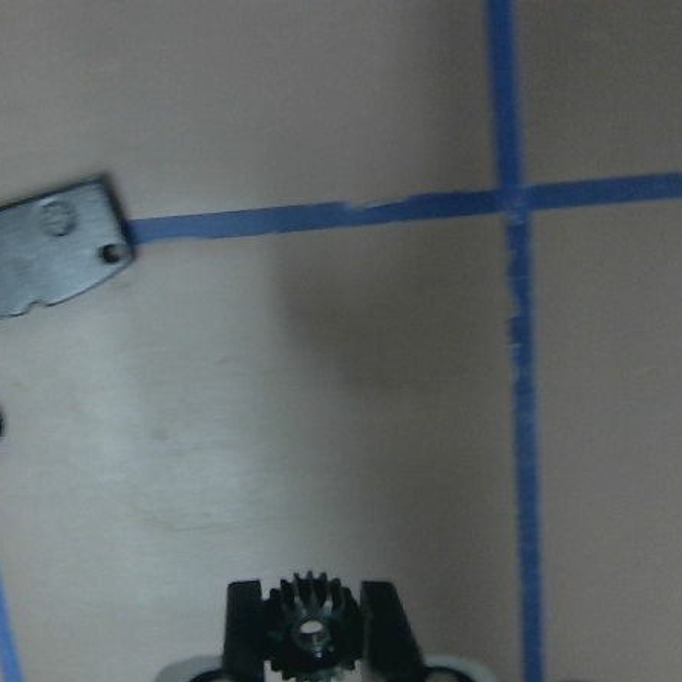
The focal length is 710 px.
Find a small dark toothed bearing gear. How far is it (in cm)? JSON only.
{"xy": [314, 624], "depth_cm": 14.1}
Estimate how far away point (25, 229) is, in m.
0.272
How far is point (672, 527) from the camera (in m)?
0.306
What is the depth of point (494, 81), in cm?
26.3
